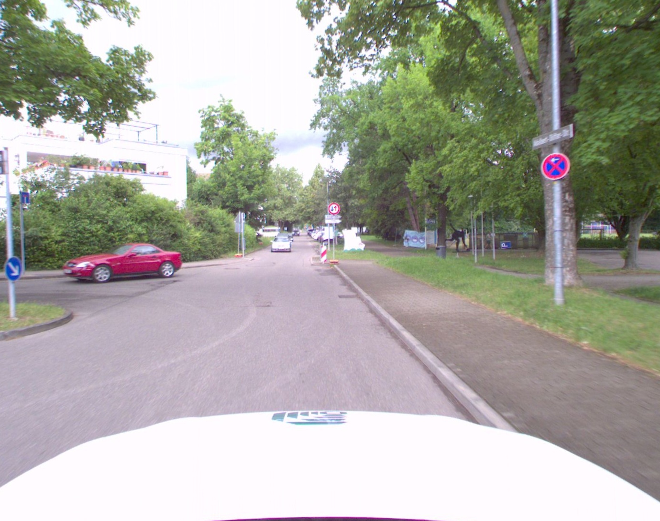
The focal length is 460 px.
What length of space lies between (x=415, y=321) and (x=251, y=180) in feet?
125

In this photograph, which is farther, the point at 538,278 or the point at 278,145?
the point at 278,145

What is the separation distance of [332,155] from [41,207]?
22614mm

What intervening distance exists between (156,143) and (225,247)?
1045 cm

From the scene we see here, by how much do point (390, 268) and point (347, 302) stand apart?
7.97 m

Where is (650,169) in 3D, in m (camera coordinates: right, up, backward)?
(9.65, 2.74, -14.56)

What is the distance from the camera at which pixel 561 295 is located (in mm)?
9377

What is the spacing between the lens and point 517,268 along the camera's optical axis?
23876 millimetres

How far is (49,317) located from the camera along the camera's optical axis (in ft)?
26.0

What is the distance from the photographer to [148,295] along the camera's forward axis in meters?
11.8

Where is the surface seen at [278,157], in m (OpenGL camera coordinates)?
(-6.08, 11.56, -51.92)

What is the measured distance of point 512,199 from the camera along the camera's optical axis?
75.2 ft

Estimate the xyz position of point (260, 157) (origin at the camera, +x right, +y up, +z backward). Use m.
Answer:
(-7.12, 10.26, -45.84)

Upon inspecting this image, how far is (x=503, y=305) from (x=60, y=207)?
19.2 metres

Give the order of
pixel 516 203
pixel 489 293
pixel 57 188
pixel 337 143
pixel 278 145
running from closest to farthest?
pixel 489 293, pixel 57 188, pixel 516 203, pixel 337 143, pixel 278 145

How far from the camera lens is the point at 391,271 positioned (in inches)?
678

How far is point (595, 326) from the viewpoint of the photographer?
20.5 ft

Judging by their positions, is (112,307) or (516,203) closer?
(112,307)

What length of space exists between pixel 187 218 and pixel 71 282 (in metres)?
11.8

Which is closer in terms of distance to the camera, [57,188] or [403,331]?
[403,331]

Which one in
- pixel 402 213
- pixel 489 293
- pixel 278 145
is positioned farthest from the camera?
pixel 402 213

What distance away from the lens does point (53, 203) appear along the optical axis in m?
19.7

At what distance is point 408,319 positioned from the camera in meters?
7.96
